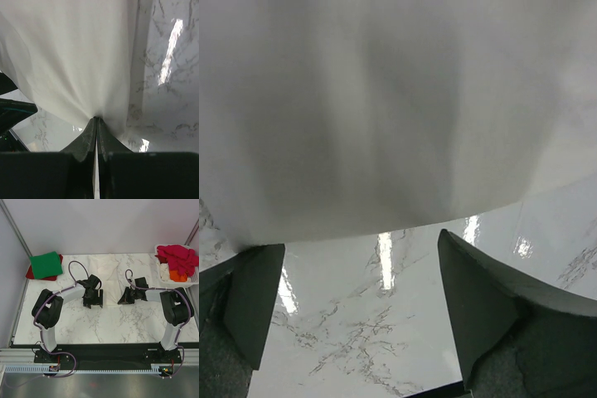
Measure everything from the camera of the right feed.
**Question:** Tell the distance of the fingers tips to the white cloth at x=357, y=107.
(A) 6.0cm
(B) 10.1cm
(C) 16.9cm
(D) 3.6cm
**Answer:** A

